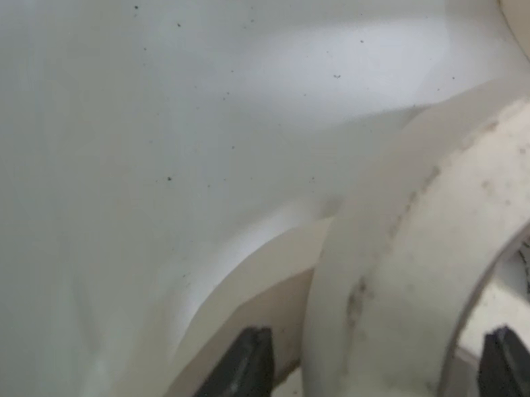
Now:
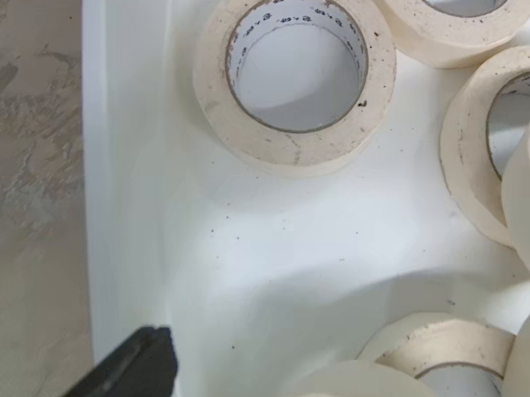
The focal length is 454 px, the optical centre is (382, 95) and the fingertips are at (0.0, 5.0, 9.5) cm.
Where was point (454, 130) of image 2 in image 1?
out of view
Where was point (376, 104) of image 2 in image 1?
out of view
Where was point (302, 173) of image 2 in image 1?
out of view
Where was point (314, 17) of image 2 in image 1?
out of view
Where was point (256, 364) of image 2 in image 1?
[200, 207]
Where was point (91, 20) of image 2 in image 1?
out of view
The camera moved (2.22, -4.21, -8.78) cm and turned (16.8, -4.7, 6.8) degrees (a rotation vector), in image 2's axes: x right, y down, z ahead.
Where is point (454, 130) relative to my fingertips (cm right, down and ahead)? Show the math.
Same point in image 1: out of view, so can't triangulate
Estimated depth ≈ 25.7 cm
Right of the camera ≈ 4.1 cm
Down from the camera ≈ 1.8 cm
From the fingertips = (right, down, depth) − fingertips = (4.1, 1.8, 25.7) − (0.0, 5.0, 9.5) = (4.1, -3.2, 16.2) cm
Between the fingers? no
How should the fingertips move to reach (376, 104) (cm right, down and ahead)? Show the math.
Same point in image 1: out of view, so can't triangulate
Estimated depth ≈ 24.9 cm
Right of the camera = (x − centre x) × depth ÷ focal length = (376 − 382) × 24.9 ÷ 454 = -0.3 cm
Down from the camera = (y − centre y) × depth ÷ focal length = (104 − 95) × 24.9 ÷ 454 = 0.5 cm
From the fingertips = (right, down, depth) − fingertips = (-0.3, 0.5, 24.9) − (0.0, 5.0, 9.5) = (-0.3, -4.5, 15.4) cm
Between the fingers? no
